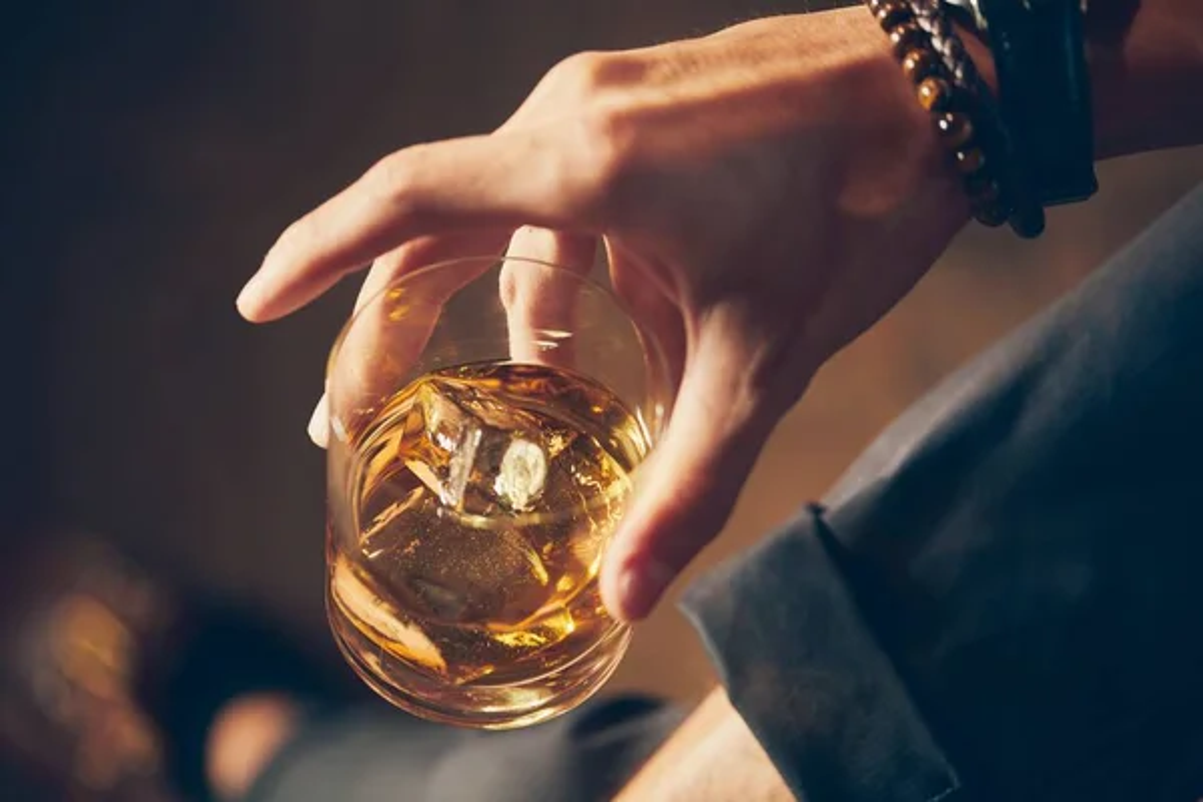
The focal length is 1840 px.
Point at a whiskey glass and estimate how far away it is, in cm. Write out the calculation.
Position in the image: (484, 486)
Edge pixels: (460, 722), (508, 257)
Size in pixels = sqrt((508 - 460)^2 + (722 - 257)^2) = 467 px
Real size ≈ 10.5 cm
Depth = focal length * real size / size in pixels = 1840 * 10.5 / 467 = 41.4 cm
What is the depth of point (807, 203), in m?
0.420
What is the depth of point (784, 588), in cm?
43.2
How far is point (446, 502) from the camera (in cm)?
41.6
